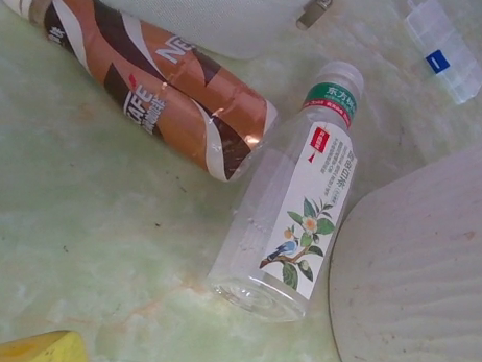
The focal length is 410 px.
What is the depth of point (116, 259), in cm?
23.4
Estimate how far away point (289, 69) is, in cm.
35.6
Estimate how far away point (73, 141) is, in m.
0.24
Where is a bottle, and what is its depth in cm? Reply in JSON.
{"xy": [169, 88], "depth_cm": 22.3}
